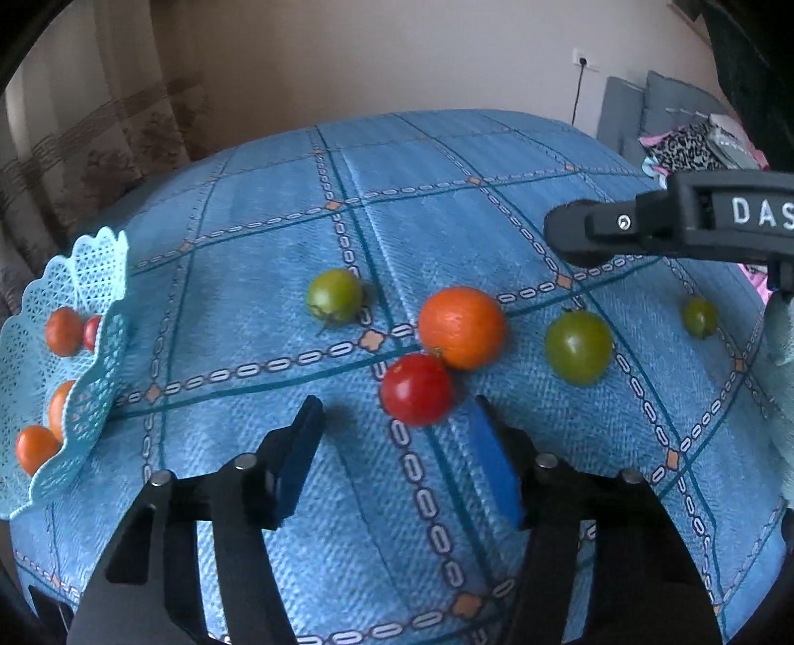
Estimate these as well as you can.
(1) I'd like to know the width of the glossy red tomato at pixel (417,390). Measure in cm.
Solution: 2.9 cm.
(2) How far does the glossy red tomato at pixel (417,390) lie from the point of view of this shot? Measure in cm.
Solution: 11.2 cm.
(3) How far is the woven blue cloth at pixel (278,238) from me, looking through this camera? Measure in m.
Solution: 0.202 m.
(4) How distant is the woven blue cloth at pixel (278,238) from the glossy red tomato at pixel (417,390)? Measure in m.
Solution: 0.155 m.
